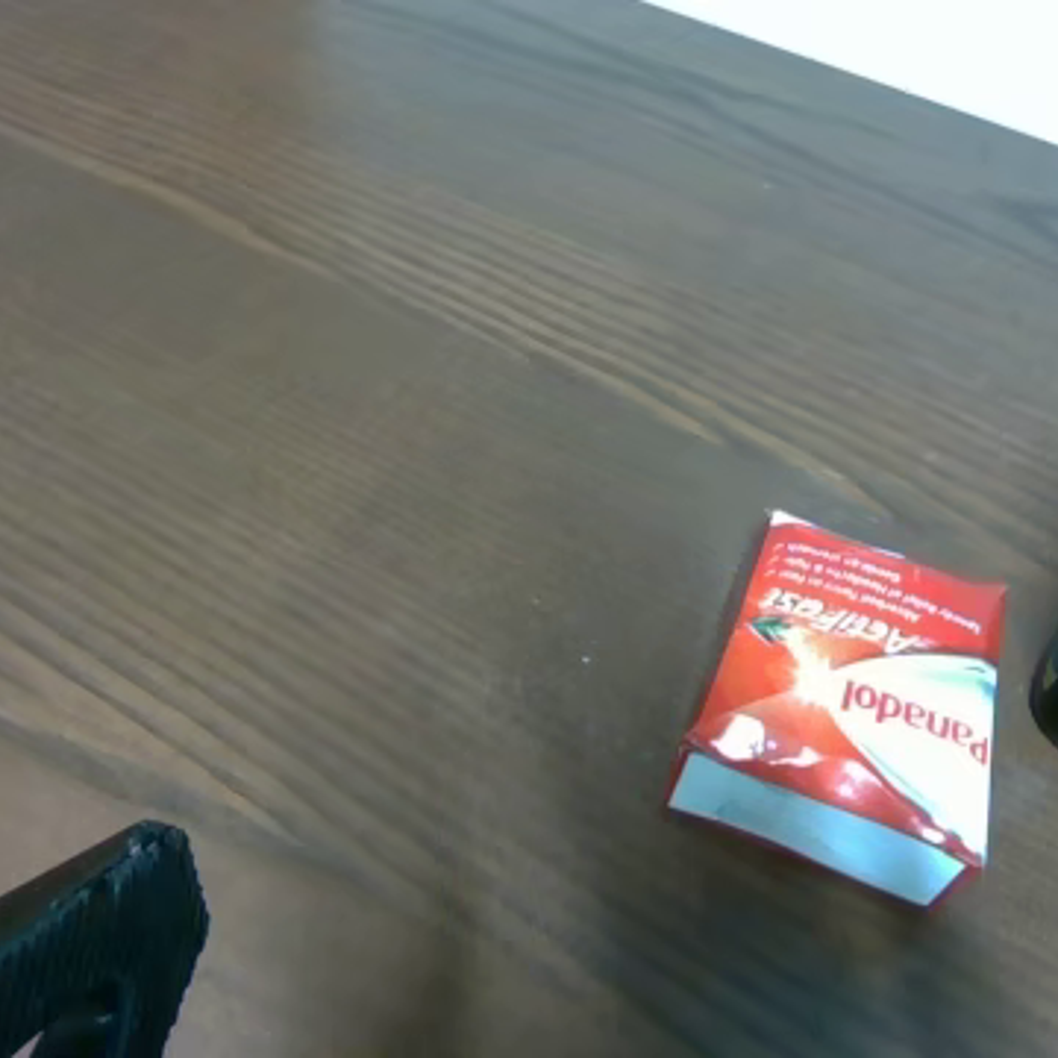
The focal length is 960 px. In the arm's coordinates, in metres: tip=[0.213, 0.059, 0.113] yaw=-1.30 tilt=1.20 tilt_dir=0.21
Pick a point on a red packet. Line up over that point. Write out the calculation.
Red packet: pixel (841, 736)
Spot straight below the gripper: below the picture
Gap right in the picture ≈ 0.067 m
Gap up in the picture ≈ 0.076 m
Picture right, in the arm's axes = (cos(yaw), sin(yaw)) = (cos(-1.30), sin(-1.30)) = (0.267, -0.964)
Picture up, in the arm's axes = (-sin(yaw), cos(yaw)) = (0.964, 0.267)
Move = gap right × picture right + gap up × picture up = 0.067 × (0.267, -0.964) + 0.076 × (0.964, 0.267) = (0.091, -0.044) m
Goal = tip + move = (0.213, 0.059) + (0.091, -0.044) = (0.304, 0.015) m
Distance to move = √(0.091² + (-0.044)²) = 0.101 m
Lined up to begin with (within 0.02 m)? 0.101 ≥ 0.02, so no
